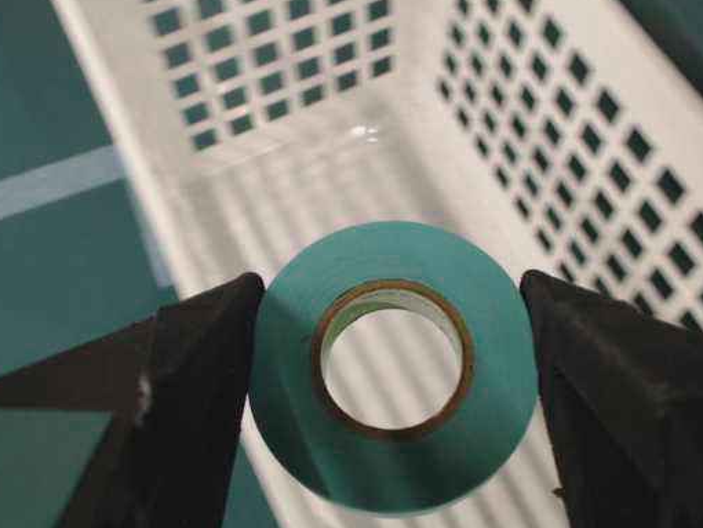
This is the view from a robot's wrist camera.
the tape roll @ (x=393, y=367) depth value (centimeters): 33
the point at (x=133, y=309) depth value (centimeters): 35
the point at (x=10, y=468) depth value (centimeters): 8
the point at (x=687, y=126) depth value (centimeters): 23
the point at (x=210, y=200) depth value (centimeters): 36
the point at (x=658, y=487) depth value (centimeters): 10
